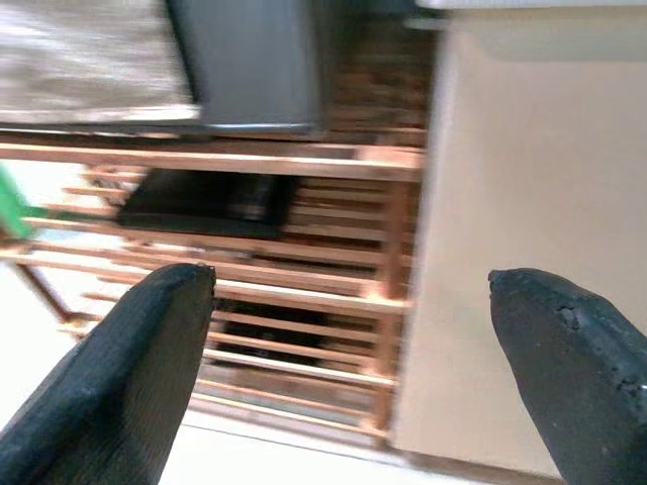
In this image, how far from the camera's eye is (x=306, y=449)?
80.6 cm

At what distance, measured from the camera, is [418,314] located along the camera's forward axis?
43.2 centimetres

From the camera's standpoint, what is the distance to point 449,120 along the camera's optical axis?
278 millimetres

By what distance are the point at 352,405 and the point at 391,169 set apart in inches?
24.42

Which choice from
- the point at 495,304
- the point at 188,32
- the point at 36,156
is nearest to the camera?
the point at 495,304

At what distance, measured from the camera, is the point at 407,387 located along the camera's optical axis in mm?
558

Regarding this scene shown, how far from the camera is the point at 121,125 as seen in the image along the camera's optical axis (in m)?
0.40

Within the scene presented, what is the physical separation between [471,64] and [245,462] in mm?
804

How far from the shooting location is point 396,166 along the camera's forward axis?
360 mm

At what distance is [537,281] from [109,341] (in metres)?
0.08

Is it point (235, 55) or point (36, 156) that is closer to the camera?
point (235, 55)

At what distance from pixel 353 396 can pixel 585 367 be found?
0.83 meters

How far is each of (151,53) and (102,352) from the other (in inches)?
13.43

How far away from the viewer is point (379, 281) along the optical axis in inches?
19.31

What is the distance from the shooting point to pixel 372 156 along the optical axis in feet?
1.22

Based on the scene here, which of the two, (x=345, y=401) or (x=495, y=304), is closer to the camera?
(x=495, y=304)

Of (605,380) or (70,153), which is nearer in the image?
(605,380)

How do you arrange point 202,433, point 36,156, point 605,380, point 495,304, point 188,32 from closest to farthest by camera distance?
point 605,380
point 495,304
point 188,32
point 36,156
point 202,433

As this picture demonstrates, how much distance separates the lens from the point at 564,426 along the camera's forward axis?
75 mm

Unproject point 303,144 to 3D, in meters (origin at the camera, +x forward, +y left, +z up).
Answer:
(0.383, 0.019, 0.087)

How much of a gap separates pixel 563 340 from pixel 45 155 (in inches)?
20.26

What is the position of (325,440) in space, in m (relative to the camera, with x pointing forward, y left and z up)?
(0.816, -0.002, -0.404)

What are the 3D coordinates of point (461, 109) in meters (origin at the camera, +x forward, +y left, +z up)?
(0.271, -0.091, 0.085)
